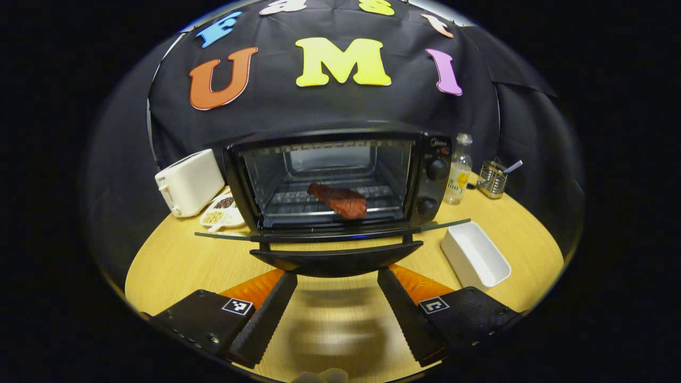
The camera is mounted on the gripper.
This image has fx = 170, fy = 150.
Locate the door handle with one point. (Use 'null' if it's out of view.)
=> x=336, y=261
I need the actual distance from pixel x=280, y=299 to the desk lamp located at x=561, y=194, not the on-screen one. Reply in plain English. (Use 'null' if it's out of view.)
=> null
